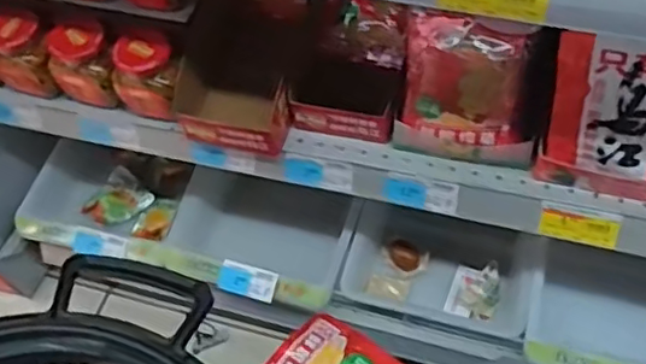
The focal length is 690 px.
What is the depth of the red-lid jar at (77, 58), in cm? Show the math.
Opposite edges: (71, 18), (87, 105)
Real size ≈ 10.4 cm
Apparent size = √((87 − 71)² + (105 − 18)²) = 88 px
Depth = focal length × real size ÷ apparent size = 690 × 10.4 ÷ 88 = 81.5 cm
